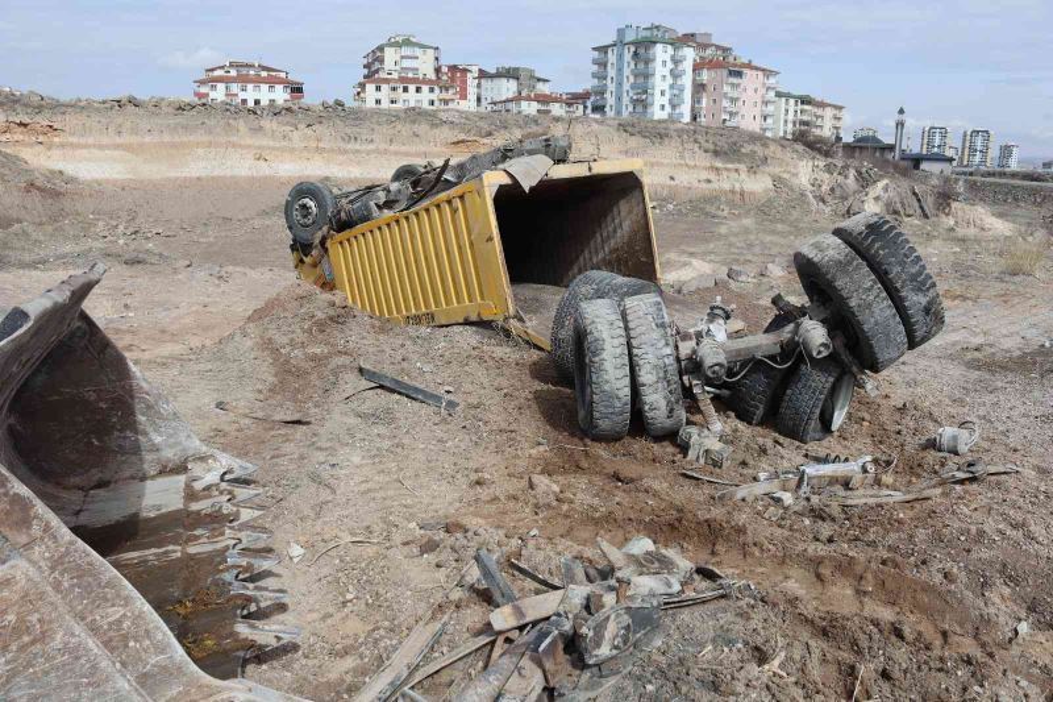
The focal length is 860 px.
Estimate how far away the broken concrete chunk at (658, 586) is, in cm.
375.8
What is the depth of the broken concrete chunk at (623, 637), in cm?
334.0
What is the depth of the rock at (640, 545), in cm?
427.7
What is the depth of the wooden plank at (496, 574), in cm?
388.7
